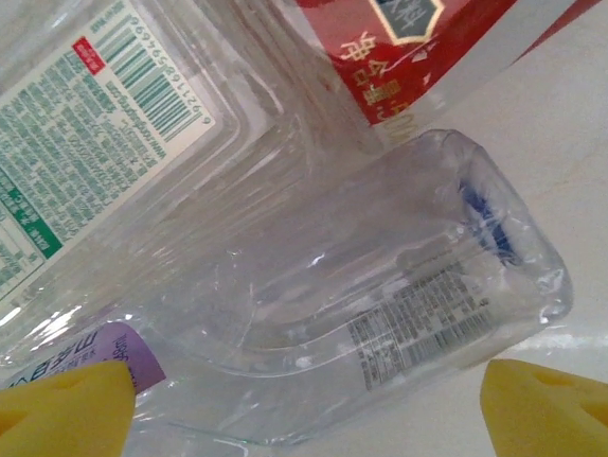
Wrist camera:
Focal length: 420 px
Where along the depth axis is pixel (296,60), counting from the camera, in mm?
65
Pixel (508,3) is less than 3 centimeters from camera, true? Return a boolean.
false
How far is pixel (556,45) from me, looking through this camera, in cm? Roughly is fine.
11
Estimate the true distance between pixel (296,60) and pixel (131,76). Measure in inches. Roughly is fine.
1
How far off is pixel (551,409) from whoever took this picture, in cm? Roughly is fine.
7
